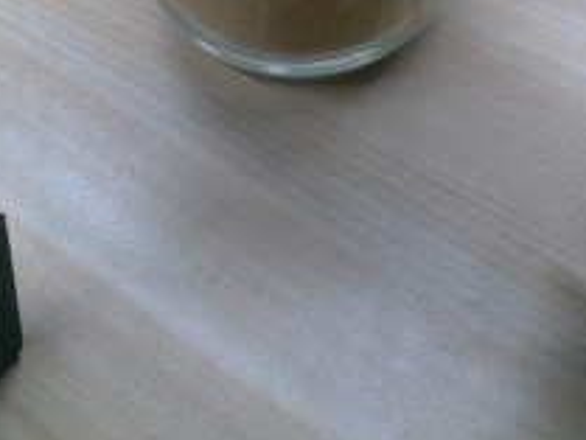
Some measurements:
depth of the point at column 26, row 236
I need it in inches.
Its depth is about 5.2 inches.

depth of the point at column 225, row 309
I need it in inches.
Its depth is about 5.1 inches.

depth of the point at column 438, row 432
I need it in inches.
Its depth is about 4.8 inches.

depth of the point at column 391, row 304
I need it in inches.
Its depth is about 5.2 inches.

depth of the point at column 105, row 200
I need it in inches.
Its depth is about 5.4 inches.

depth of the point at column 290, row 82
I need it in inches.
Its depth is about 6.1 inches.

